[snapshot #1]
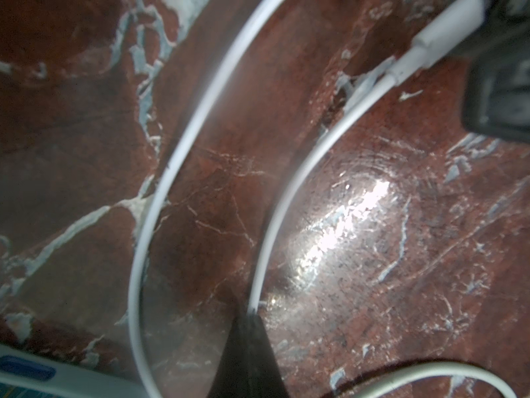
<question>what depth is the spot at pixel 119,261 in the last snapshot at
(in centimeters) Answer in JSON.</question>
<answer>{"answer_cm": 8.6}</answer>
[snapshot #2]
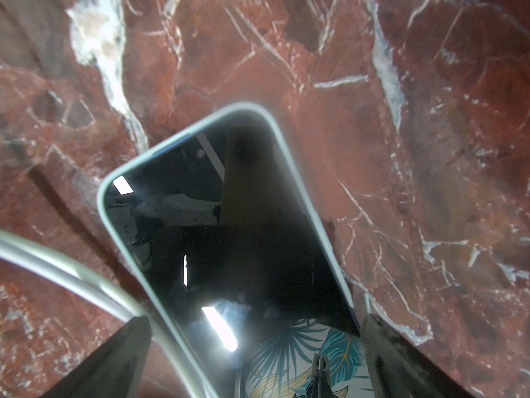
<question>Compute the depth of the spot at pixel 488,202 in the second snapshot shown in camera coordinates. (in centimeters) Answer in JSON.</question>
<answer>{"answer_cm": 10.4}</answer>
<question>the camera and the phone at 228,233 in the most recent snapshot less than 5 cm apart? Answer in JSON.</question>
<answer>{"answer": false}</answer>
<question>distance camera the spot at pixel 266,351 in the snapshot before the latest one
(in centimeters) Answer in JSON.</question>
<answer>{"answer_cm": 7.2}</answer>
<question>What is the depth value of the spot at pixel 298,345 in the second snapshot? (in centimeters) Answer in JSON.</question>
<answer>{"answer_cm": 10.9}</answer>
